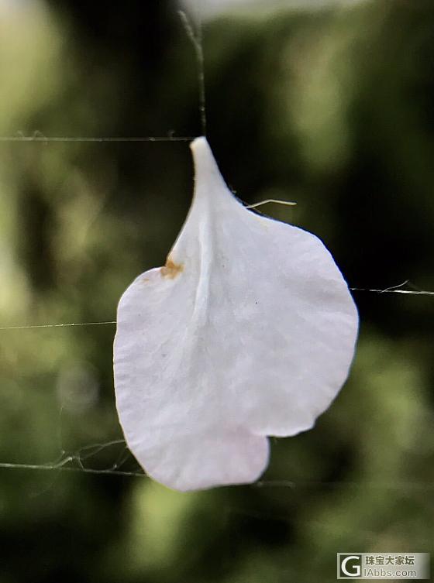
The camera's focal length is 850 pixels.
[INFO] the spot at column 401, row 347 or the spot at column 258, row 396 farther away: the spot at column 401, row 347
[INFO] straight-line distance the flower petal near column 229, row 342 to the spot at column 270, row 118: 3 centimeters
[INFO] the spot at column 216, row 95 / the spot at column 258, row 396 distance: 3 centimeters
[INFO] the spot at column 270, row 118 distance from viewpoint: 7 centimeters
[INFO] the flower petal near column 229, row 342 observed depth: 5 centimeters
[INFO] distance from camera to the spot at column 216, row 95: 7 centimeters
